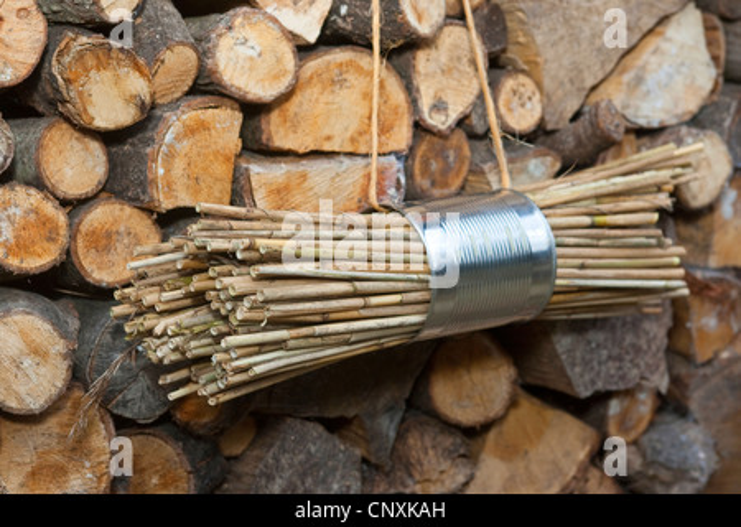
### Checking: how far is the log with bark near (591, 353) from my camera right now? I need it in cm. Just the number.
91

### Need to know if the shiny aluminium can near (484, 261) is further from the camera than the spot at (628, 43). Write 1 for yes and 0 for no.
0

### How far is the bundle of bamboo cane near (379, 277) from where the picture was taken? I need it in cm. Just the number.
73

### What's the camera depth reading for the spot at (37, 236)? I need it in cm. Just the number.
71

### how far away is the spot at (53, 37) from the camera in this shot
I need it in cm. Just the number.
70

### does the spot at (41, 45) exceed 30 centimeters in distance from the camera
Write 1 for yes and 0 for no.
1

